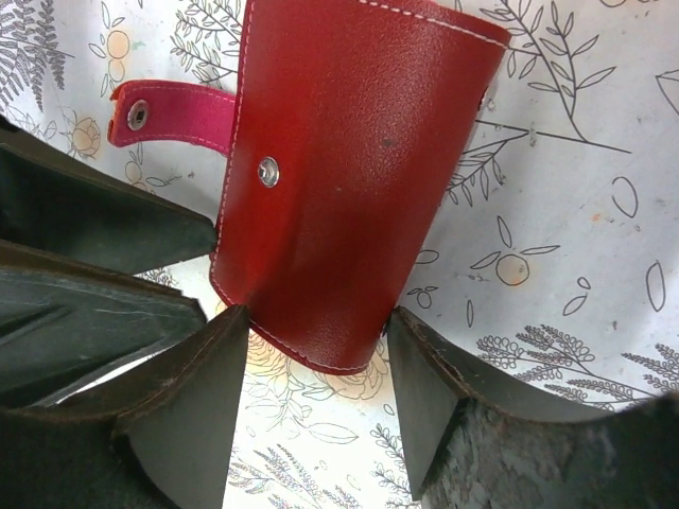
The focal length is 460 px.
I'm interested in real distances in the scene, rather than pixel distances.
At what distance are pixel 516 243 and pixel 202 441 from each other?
9.8 centimetres

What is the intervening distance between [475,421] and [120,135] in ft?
0.42

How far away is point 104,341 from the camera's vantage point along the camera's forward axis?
126 mm

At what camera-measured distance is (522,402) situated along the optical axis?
7.2cm

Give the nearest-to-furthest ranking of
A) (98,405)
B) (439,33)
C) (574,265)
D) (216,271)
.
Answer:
(98,405), (439,33), (574,265), (216,271)

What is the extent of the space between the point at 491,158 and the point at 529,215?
1.9 cm

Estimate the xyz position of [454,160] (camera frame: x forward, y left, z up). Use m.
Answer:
(0.126, -0.031, 0.025)

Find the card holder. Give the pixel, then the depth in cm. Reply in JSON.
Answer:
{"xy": [343, 159], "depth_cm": 12.1}

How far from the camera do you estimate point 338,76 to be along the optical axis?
0.12 metres

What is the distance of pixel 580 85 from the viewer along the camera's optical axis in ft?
0.39

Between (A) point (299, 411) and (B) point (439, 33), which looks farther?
(A) point (299, 411)

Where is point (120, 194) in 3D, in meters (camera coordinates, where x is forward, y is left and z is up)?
(0.151, 0.074, 0.020)

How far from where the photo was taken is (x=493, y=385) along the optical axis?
8.2cm

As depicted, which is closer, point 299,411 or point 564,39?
point 564,39

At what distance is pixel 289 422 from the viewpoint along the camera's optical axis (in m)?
0.18

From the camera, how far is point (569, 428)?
1.71 inches

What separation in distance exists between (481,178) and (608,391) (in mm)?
70

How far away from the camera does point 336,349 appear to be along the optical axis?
14.2 cm
